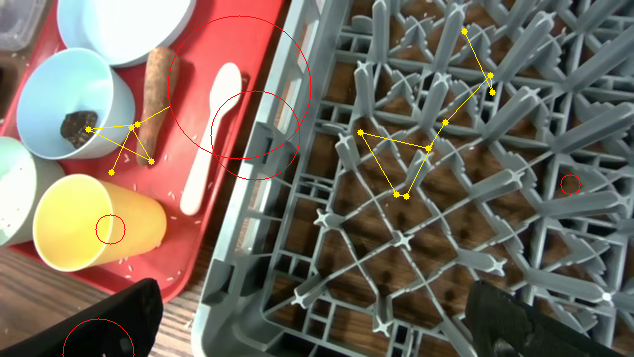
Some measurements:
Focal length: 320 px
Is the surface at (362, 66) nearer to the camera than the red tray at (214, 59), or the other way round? the surface at (362, 66)
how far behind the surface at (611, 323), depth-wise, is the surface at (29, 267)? 12.9 centimetres
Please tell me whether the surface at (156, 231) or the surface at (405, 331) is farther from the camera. the surface at (156, 231)
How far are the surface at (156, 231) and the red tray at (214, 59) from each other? 18.9 centimetres
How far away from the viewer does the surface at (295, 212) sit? 29.9 centimetres
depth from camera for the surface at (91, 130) 35.2 centimetres
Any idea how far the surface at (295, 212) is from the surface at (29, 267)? 31.5 centimetres
